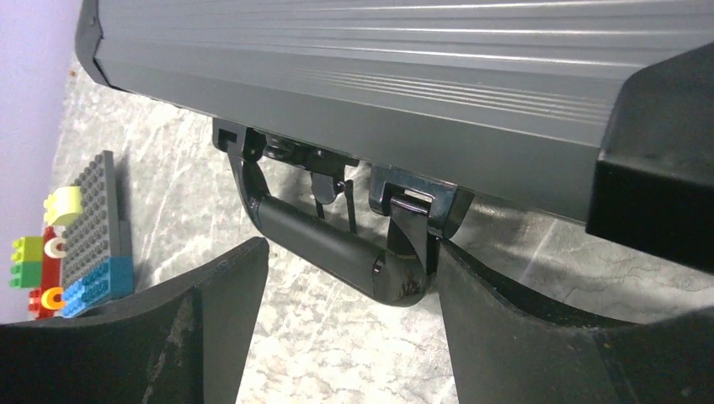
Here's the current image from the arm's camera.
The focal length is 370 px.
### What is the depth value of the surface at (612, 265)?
Approx. 0.134 m

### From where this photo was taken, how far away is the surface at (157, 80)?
Approx. 0.153 m

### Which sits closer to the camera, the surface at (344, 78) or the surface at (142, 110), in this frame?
The surface at (344, 78)

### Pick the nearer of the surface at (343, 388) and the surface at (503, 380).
The surface at (503, 380)

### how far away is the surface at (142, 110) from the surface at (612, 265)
Approx. 0.434 m

